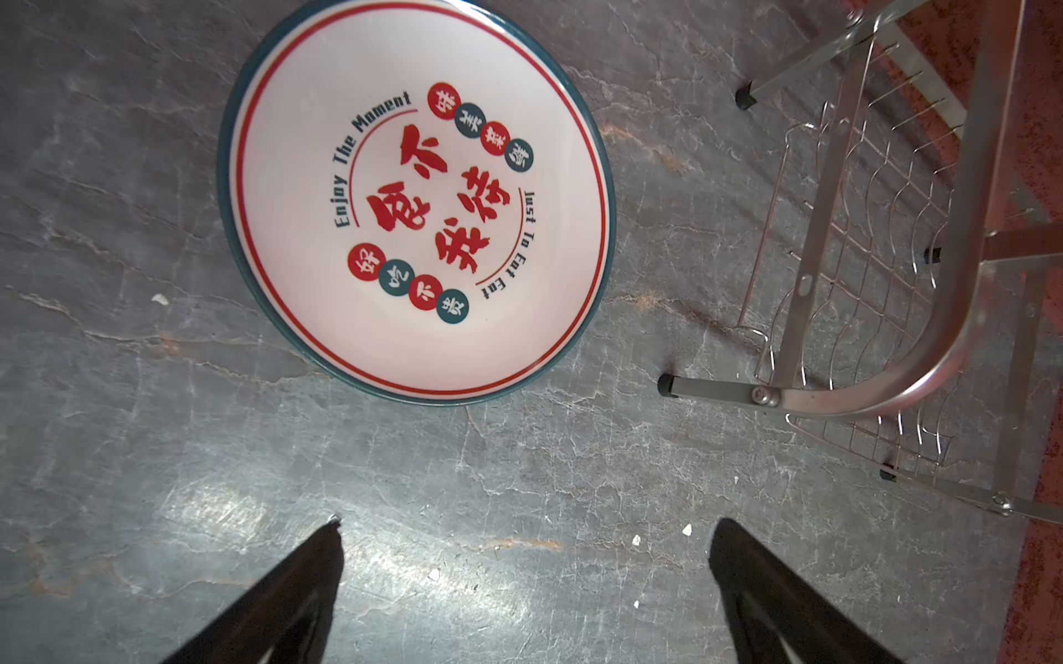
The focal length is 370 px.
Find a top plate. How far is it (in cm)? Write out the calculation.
Location: (415, 181)
Edge pixels: (219, 201), (613, 201)
Size in pixels = 613 − 219 = 394 px
Actual size ≈ 19.5 cm
Depth = focal length × actual size / size in pixels = 370 × 19.5 / 394 = 18.3 cm
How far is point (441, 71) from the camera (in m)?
0.200
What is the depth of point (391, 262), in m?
0.194
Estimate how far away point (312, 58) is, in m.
0.170
